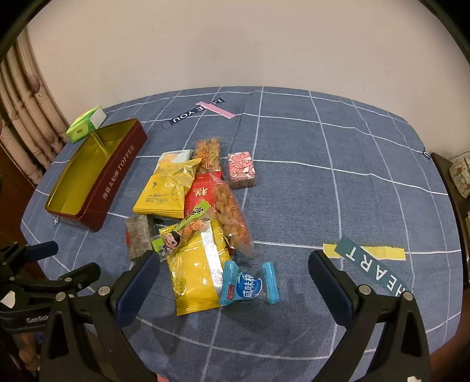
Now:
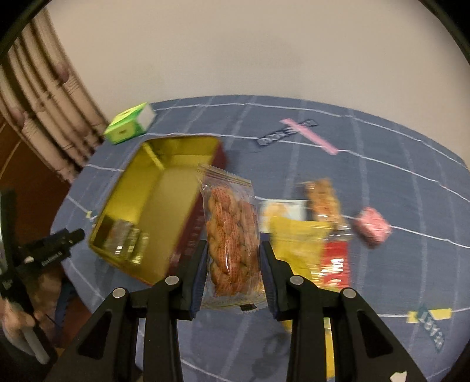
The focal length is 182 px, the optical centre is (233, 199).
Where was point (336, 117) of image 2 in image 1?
[245, 94]
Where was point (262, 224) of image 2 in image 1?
[156, 169]
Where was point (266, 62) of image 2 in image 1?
[188, 60]
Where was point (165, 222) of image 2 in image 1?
hidden
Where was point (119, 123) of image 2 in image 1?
[77, 124]
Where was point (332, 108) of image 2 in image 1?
[245, 88]
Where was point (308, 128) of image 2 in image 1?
[216, 104]
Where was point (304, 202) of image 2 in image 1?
[189, 151]
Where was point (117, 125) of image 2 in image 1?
[75, 126]
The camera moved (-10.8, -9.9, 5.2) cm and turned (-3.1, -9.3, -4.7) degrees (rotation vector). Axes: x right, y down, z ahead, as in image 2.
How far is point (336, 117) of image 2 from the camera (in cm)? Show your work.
In image 1: (245, 94)
Lens distortion: too large to triangulate
Depth by eye ~ 31.7 cm
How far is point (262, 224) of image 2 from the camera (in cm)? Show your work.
In image 1: (156, 169)
Lens distortion: too large to triangulate
Depth by eye ~ 22.2 cm
